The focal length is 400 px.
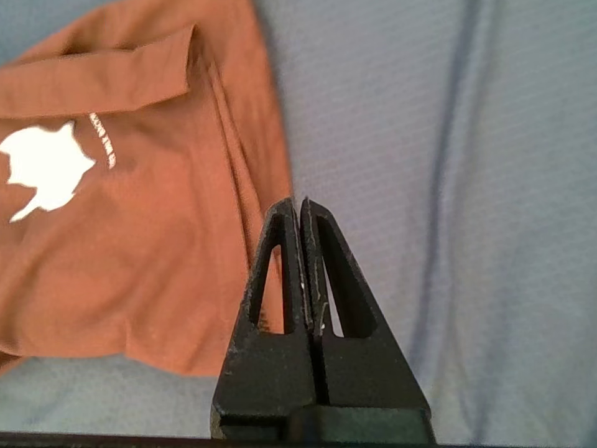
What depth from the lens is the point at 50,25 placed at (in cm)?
28.8

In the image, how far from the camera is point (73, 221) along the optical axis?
27.2cm

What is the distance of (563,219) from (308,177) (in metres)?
0.16

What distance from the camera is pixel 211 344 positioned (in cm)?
27.2

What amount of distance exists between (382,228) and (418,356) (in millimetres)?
88

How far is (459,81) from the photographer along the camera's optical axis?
27.0 centimetres

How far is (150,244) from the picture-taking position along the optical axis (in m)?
0.28

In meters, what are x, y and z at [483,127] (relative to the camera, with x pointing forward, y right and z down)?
(0.267, 0.117, -0.062)

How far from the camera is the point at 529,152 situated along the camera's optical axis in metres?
0.26

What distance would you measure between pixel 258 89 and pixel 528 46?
17.1 cm

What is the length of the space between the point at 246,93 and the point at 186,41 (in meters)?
0.05

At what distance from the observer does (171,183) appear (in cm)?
27.4

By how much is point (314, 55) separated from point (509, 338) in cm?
22.6

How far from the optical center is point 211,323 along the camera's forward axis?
271 millimetres

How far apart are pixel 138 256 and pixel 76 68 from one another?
5.41 inches

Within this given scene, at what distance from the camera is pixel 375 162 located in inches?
10.93

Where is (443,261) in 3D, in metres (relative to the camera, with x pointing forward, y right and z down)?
(0.272, 0.094, 0.024)

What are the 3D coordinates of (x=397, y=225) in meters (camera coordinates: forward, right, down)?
(0.277, 0.066, 0.001)
